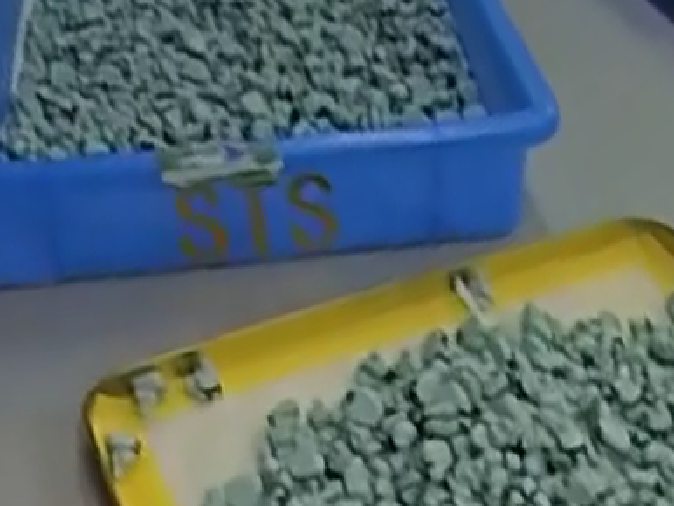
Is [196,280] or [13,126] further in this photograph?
[13,126]

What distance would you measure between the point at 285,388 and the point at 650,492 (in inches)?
5.30

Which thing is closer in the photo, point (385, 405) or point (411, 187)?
point (385, 405)

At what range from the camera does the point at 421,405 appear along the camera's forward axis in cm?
43.0

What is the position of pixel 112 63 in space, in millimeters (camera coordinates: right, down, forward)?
(-114, -97, 672)

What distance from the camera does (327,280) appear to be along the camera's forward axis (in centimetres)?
54.5

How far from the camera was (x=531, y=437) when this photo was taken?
15.92 inches

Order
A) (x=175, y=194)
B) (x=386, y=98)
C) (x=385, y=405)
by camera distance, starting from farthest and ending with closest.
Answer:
(x=386, y=98), (x=175, y=194), (x=385, y=405)

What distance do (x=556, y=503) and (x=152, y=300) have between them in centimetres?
21.4

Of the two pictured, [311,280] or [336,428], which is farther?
[311,280]

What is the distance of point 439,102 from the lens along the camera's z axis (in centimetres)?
58.3

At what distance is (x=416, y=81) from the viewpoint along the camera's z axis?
599 mm

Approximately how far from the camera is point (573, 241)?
19.89 inches

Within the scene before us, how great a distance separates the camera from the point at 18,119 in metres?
0.604

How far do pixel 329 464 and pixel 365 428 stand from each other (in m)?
0.019

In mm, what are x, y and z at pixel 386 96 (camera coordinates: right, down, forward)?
(22, -70, 578)

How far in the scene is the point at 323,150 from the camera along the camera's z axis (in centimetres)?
48.7

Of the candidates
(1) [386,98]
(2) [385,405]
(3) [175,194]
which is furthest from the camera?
(1) [386,98]

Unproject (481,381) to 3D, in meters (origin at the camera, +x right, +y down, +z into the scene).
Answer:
(0.049, 0.044, 0.438)

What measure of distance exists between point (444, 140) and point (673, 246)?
0.336 feet

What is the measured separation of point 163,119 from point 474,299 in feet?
0.590

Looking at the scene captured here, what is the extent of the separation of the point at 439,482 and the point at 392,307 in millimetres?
98

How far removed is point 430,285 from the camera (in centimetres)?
49.7
